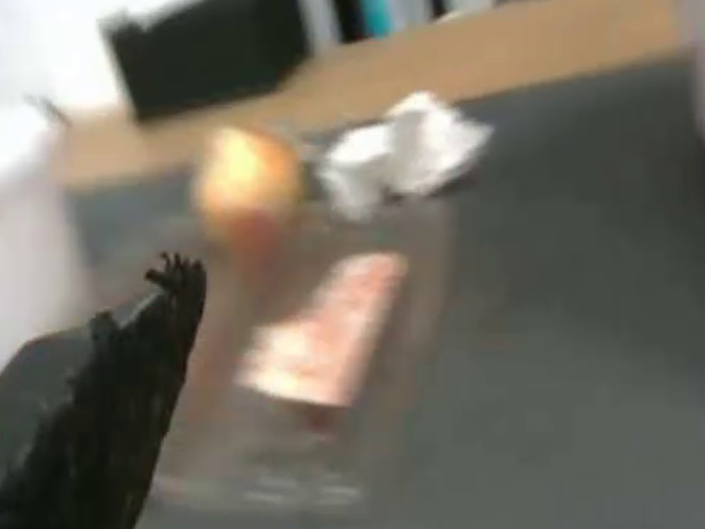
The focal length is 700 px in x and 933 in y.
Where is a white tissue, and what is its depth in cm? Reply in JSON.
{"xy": [410, 153], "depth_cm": 45.3}
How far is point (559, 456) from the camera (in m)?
0.266
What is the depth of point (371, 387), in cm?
33.2
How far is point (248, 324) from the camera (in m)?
0.407
